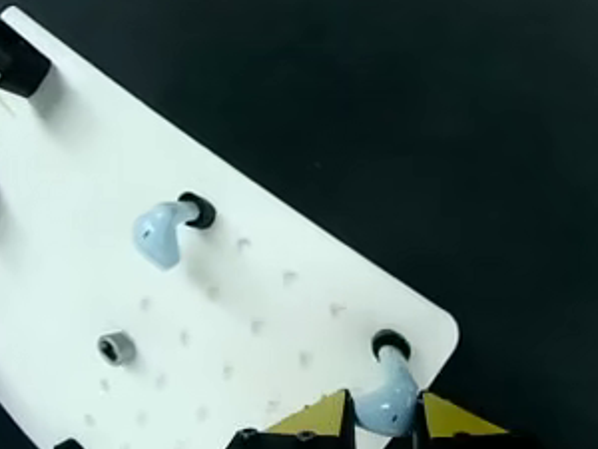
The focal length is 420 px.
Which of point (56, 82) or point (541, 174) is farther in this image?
point (56, 82)

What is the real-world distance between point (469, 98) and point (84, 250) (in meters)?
0.163

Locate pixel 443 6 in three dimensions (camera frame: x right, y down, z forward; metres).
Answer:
(0.057, -0.094, 0.154)

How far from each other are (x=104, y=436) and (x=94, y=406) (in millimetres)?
13

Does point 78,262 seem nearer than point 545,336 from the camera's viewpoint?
No

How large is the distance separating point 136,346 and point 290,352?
60 millimetres

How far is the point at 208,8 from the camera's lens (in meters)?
0.169

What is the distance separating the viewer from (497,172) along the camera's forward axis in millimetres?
143

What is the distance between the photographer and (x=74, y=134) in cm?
16.3

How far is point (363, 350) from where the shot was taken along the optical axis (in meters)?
0.136

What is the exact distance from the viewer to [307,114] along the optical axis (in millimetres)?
156

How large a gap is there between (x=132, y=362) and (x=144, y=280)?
32 mm

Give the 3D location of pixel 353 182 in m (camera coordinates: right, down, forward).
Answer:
(0.019, -0.015, 0.150)

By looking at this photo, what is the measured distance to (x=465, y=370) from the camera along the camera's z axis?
13.6 cm

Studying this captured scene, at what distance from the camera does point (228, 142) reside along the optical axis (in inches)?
6.25

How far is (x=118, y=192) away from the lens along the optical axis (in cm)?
15.6

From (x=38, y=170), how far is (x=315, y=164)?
0.126 m

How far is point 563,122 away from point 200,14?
0.162 meters

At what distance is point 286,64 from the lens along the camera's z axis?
16.0cm

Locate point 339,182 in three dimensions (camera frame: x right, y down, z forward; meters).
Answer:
(0.015, -0.015, 0.151)
